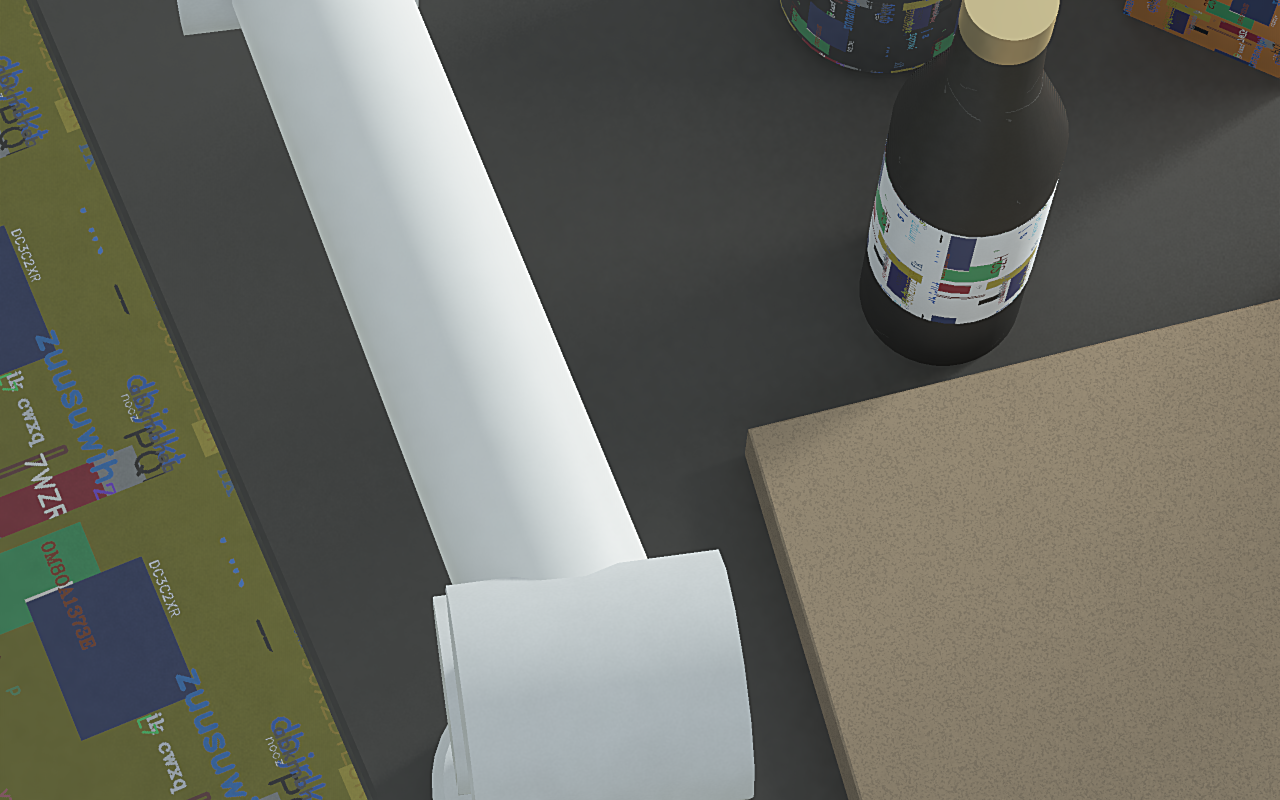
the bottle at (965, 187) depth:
1.24 metres
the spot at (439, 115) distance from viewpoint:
1.02 metres
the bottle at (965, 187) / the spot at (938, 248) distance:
0.05 metres
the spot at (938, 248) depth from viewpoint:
1.28 metres
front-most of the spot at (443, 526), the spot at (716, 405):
The spot at (443, 526)
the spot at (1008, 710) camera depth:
1.30 metres
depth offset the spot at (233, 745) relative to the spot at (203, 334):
0.69 metres
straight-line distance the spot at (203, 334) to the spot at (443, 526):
0.44 metres
